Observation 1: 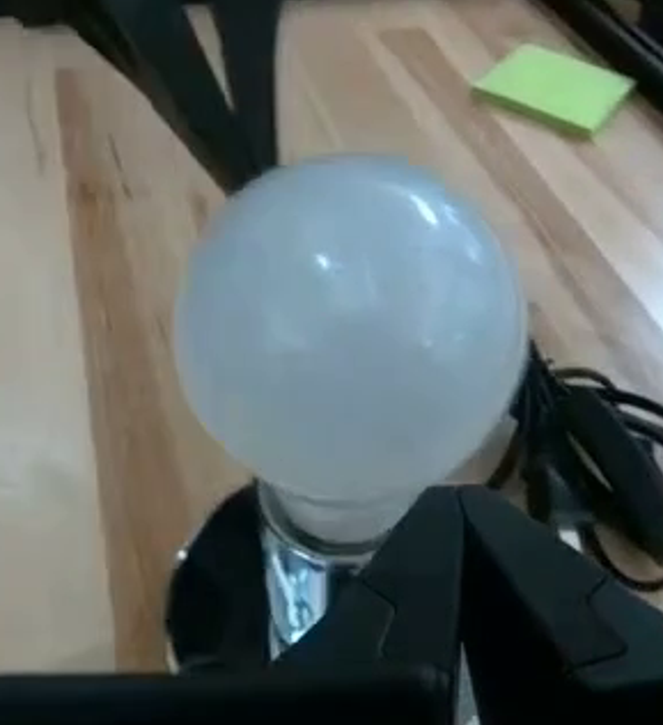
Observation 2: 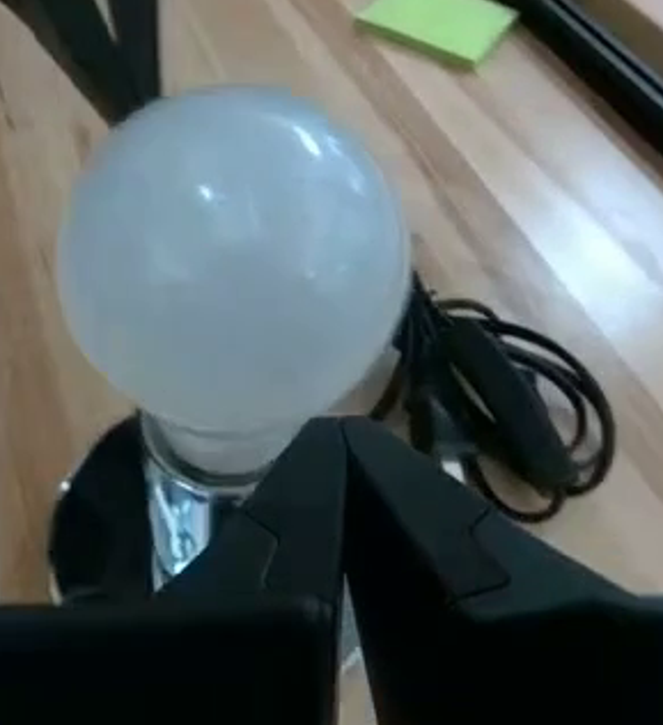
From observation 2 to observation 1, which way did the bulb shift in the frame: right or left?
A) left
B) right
B
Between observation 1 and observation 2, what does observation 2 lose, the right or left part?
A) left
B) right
A
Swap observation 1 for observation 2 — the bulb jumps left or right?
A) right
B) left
B
